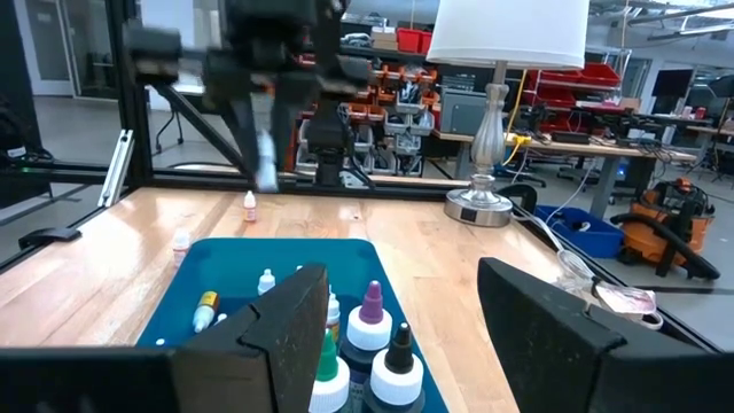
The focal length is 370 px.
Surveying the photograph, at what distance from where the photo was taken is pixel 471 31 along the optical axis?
55.9 cm

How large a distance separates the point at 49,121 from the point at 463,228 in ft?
15.964

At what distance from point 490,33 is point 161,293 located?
0.557m

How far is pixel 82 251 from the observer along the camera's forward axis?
0.473 meters

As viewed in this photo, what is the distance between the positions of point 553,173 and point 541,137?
1700mm

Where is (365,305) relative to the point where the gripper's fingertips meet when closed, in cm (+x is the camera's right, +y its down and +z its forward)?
(-1.2, 4.3, 12.4)

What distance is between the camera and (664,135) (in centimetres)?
287.9

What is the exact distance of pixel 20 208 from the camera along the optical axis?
9.210 feet

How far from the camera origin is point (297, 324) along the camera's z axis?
7.1 cm

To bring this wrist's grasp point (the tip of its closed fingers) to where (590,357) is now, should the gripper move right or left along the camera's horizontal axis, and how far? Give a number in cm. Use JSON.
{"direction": "right", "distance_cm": 2.6}

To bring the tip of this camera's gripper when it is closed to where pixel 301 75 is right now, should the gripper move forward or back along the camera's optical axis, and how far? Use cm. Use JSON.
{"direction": "forward", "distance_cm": 18.5}

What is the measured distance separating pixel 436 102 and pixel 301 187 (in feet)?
5.732

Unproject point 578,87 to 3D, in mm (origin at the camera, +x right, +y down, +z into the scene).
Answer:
(1884, -1069, 3294)

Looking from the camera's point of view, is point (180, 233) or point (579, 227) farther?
point (579, 227)

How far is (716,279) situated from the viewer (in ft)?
7.875

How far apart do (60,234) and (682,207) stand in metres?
3.008

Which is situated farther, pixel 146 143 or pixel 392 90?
pixel 392 90

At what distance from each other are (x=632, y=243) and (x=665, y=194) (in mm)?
383

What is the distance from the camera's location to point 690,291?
2.224 meters

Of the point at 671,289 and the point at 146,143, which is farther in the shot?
the point at 671,289

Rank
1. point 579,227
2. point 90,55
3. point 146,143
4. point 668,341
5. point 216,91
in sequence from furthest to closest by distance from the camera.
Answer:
1. point 90,55
2. point 579,227
3. point 146,143
4. point 216,91
5. point 668,341

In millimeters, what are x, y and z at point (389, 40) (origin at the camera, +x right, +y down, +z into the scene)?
(123, -935, 2081)

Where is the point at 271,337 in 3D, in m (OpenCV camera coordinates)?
(-0.016, 0.021, 0.061)

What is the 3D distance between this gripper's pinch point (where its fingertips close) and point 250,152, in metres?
0.208

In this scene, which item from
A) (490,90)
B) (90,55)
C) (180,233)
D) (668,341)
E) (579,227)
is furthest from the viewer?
(90,55)

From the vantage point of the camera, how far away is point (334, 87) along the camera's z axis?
33.6cm

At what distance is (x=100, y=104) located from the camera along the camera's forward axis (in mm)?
5029
